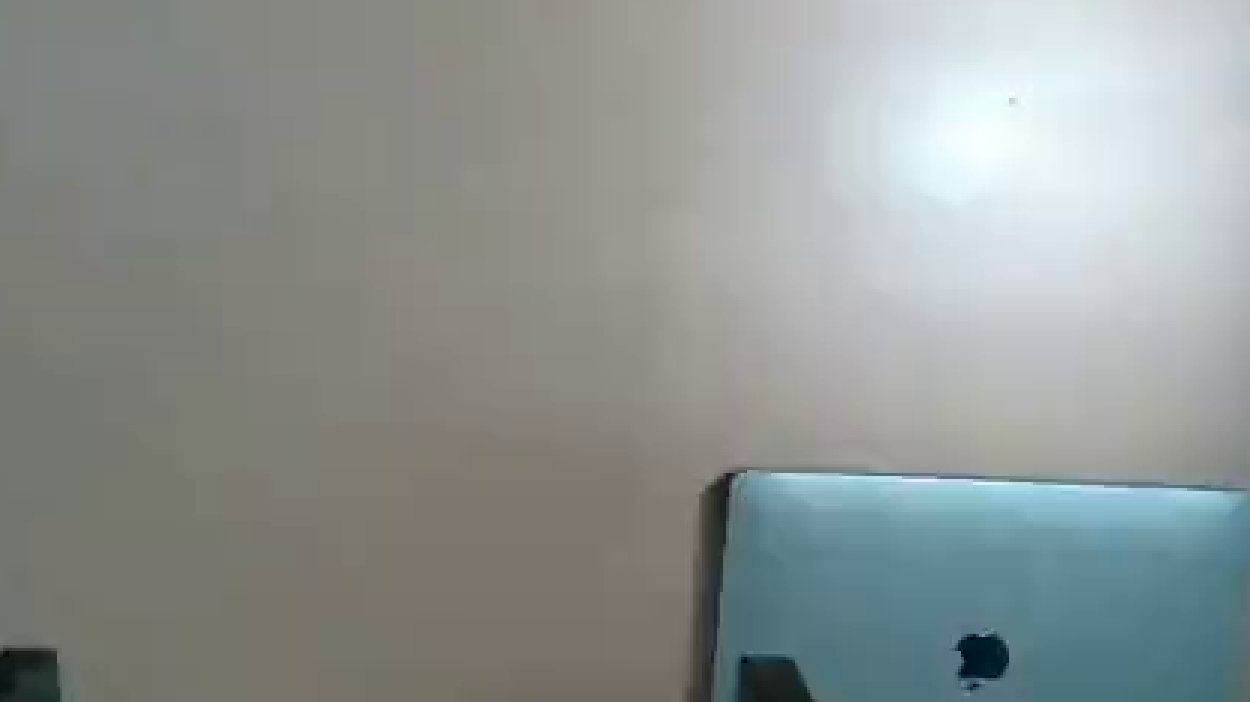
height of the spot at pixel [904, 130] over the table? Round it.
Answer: 0 centimetres
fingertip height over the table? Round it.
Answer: 48 centimetres
